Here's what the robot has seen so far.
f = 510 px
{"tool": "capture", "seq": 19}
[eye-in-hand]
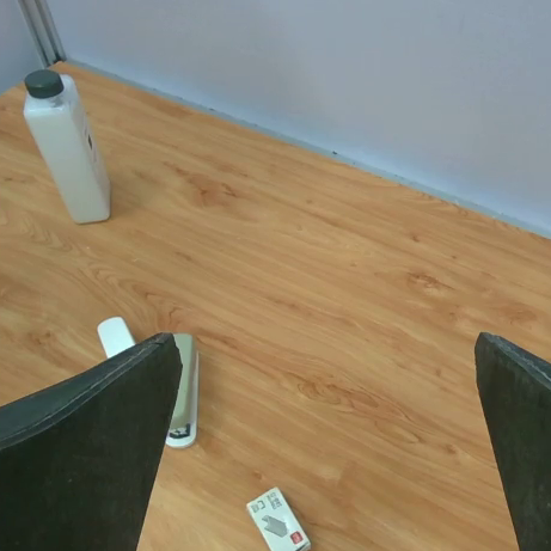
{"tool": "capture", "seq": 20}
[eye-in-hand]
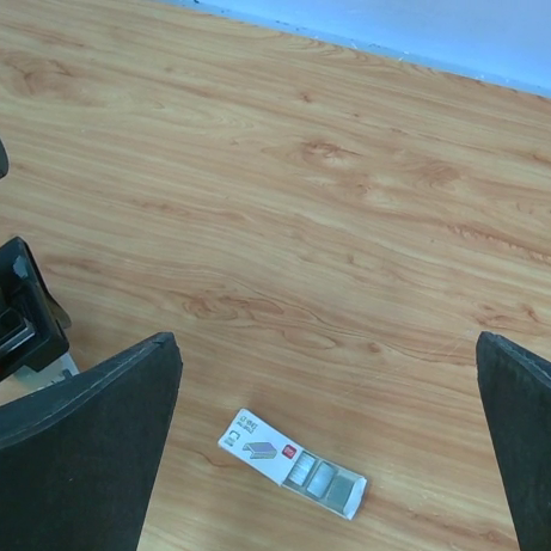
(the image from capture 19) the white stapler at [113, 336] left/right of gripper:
left
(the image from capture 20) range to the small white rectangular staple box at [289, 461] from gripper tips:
235 millimeters
